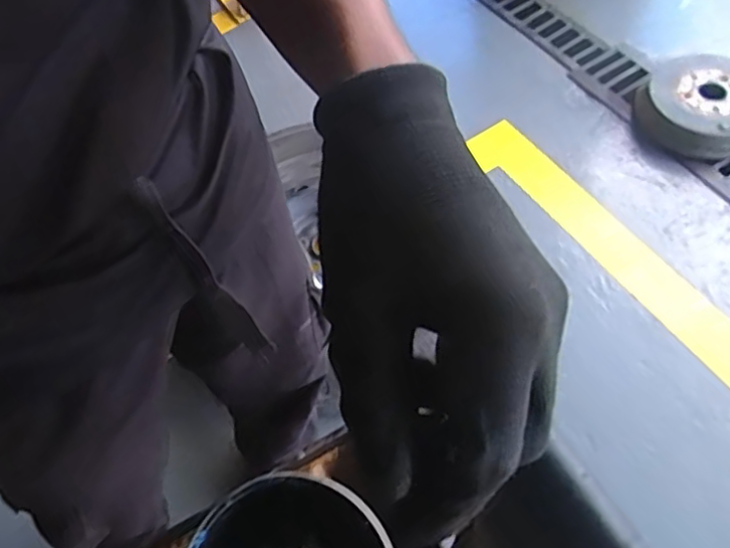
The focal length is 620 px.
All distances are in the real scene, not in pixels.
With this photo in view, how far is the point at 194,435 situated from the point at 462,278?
0.98 m

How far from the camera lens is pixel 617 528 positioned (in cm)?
39.3

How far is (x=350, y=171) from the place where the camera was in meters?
0.23

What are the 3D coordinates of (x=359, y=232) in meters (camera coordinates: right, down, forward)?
(-0.003, -0.016, 0.234)

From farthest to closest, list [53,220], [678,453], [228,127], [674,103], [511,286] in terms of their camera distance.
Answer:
1. [674,103]
2. [678,453]
3. [228,127]
4. [53,220]
5. [511,286]

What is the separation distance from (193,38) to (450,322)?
0.27m

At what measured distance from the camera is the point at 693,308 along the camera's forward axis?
4.656ft

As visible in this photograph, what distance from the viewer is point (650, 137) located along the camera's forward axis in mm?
1606

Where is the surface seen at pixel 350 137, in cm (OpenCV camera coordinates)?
(-0.6, -5.2, 23.3)

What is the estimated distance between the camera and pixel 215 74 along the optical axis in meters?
0.41

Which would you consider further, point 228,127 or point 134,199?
point 228,127

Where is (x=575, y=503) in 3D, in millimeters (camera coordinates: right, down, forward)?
(127, 140, 406)

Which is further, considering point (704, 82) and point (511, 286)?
point (704, 82)

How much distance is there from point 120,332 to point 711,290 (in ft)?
4.38

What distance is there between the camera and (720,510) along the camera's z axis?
1230mm

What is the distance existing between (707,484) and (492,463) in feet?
4.07

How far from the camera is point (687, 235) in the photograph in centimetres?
149.7

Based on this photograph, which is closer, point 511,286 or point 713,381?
point 511,286

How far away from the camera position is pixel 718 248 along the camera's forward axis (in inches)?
58.57

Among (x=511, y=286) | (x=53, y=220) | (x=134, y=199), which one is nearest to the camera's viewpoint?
(x=511, y=286)

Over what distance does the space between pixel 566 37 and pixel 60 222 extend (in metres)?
1.68

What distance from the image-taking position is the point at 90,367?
0.44m

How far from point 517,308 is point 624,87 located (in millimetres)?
1643
